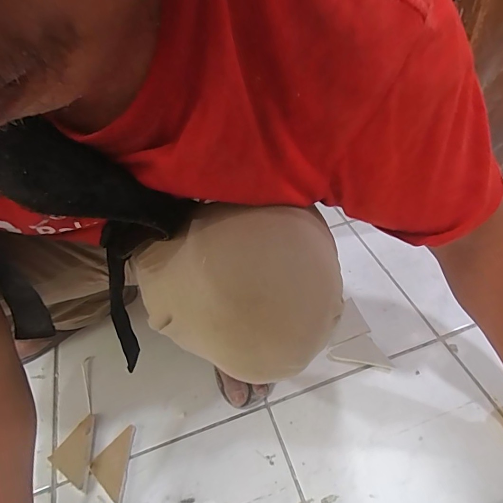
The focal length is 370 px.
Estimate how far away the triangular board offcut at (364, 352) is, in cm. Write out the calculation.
Edges: (328, 353), (392, 364)
Actual size ≈ 10.4 cm
Size in pixels = √((392 − 328)² + (364 − 353)²) = 65 px
Depth = focal length × actual size ÷ size in pixels = 370 × 10.4 ÷ 65 = 59.2 cm
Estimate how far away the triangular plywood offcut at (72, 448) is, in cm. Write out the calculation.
Edges: (95, 417), (51, 465)
Actual size ≈ 8.7 cm
Size in pixels = √((95 − 51)² + (465 − 417)²) = 65 px
Depth = focal length × actual size ÷ size in pixels = 370 × 8.7 ÷ 65 = 49.5 cm
